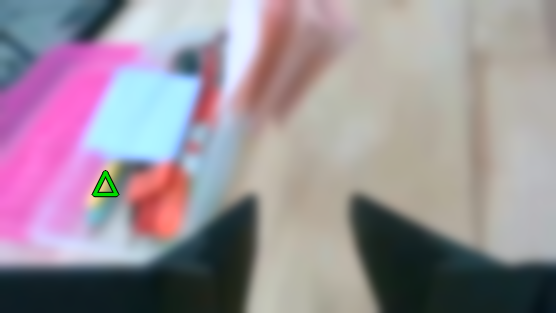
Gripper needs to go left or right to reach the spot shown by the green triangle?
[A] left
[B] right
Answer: A
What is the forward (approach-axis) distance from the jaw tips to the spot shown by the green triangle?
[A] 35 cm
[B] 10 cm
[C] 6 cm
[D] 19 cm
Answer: B
